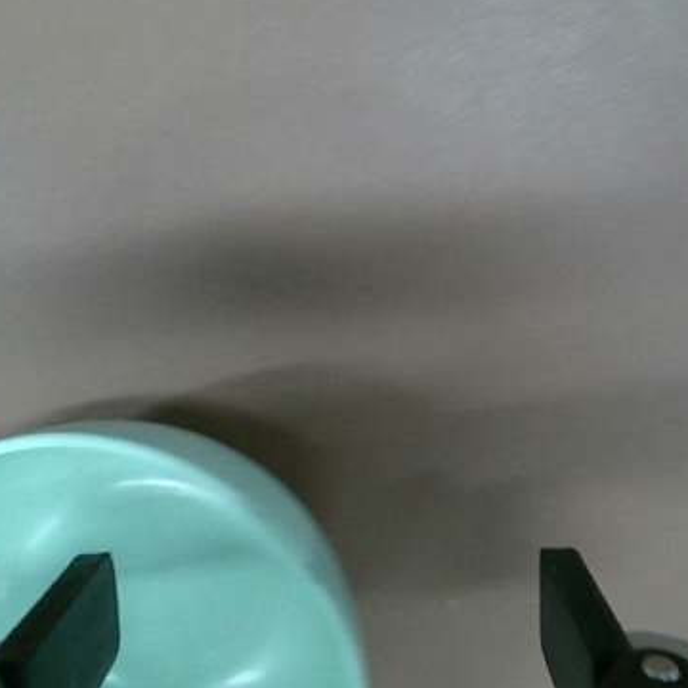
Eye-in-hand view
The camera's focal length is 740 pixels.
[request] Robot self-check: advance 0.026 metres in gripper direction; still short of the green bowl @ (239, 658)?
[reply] yes
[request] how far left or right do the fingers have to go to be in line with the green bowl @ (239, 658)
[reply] left: 29 millimetres
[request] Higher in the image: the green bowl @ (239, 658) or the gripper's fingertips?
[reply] the gripper's fingertips
